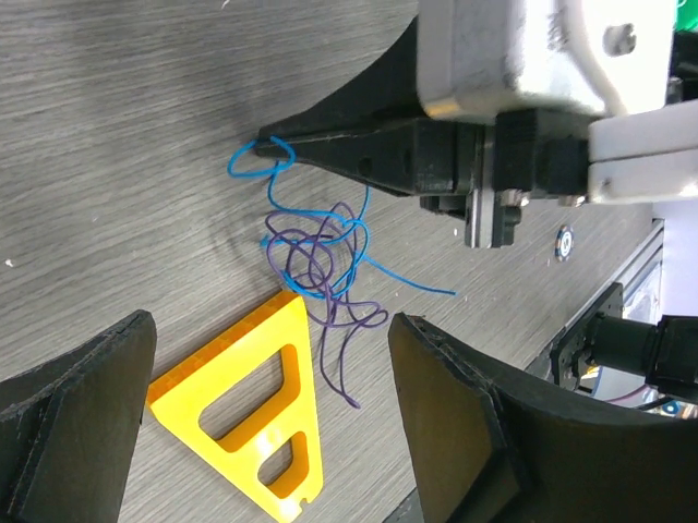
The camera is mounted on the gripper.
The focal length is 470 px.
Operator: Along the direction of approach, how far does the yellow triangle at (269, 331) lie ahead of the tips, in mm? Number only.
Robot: 48
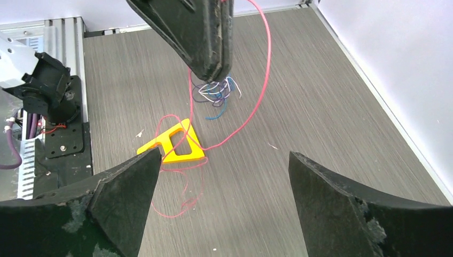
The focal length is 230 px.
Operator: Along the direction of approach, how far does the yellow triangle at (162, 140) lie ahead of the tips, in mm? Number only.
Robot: 206
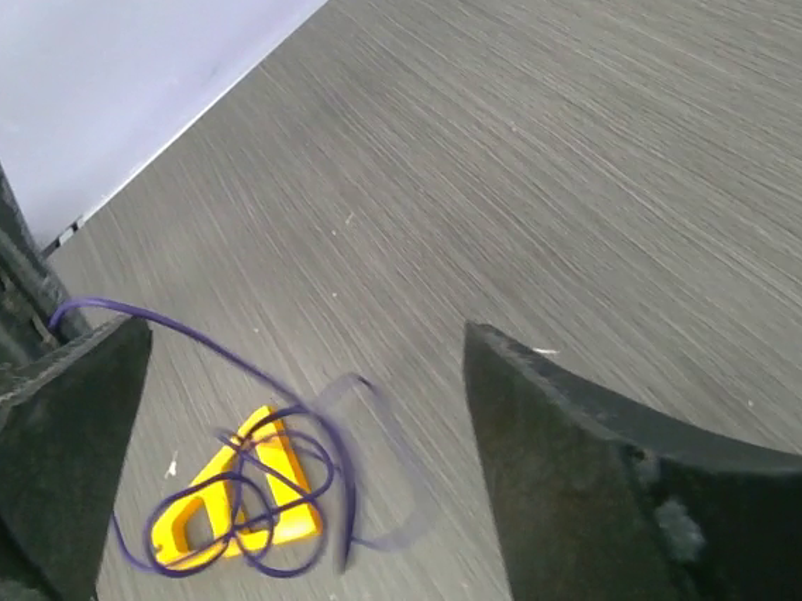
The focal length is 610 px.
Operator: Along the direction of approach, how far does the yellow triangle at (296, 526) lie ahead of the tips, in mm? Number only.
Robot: 40
